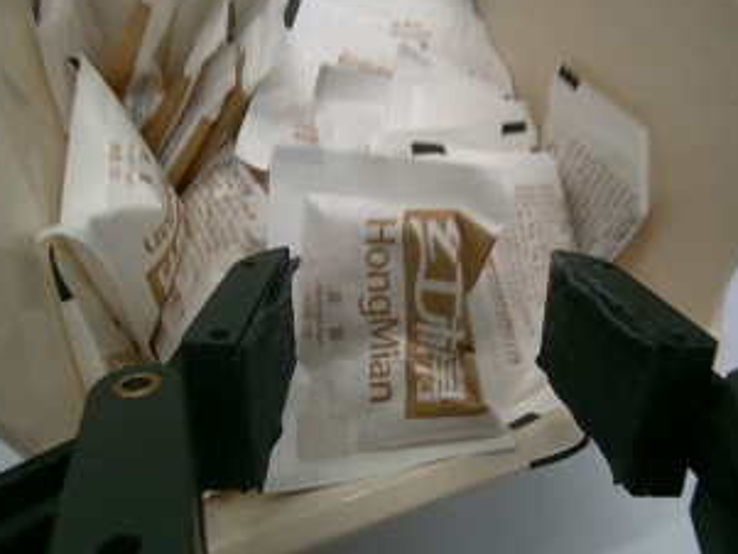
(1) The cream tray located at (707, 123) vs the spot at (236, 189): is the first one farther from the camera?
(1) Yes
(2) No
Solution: (2)
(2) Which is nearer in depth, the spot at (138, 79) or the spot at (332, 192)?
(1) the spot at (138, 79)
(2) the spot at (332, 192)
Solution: (2)
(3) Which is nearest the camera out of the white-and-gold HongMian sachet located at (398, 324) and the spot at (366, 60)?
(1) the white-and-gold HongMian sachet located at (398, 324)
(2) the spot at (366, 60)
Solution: (1)
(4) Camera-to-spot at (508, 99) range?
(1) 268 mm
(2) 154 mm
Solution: (2)
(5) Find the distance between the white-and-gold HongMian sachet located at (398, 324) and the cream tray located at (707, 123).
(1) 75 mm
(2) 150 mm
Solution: (1)
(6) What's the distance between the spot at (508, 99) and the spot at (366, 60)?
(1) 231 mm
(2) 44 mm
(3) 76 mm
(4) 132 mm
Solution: (2)
